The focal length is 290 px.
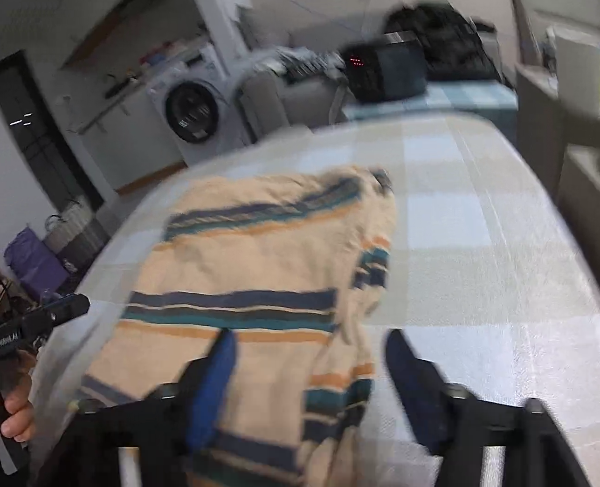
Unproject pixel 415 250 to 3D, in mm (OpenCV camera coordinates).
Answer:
(93, 5, 219)

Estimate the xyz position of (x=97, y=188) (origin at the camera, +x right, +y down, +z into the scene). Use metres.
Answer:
(-2.257, -0.653, 2.562)

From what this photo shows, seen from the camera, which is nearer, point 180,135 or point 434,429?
point 434,429

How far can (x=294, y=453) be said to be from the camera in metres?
0.117

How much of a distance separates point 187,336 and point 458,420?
0.199m

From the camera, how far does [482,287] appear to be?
0.173 meters

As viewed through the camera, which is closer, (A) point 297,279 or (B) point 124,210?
(A) point 297,279

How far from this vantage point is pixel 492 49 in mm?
926

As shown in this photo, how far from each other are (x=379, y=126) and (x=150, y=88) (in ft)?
7.113

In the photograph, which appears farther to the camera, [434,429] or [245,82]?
[245,82]

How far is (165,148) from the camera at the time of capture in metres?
2.284

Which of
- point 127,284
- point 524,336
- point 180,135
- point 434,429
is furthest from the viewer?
point 180,135

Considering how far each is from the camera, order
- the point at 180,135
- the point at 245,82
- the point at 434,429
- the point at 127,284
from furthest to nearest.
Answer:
the point at 180,135, the point at 245,82, the point at 127,284, the point at 434,429

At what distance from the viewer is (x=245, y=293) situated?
0.218 metres

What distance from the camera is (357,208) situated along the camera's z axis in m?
0.250

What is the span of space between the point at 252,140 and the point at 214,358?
213.1 cm

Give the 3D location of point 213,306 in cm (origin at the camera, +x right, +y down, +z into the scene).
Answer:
(-7.0, 5.0, 21.9)

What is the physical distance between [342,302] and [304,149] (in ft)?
1.048

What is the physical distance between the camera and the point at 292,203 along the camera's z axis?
295 mm

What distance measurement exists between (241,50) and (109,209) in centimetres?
213.7

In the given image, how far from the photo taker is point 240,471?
0.115 meters

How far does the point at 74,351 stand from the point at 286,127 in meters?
1.622

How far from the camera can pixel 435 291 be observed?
18.6 centimetres
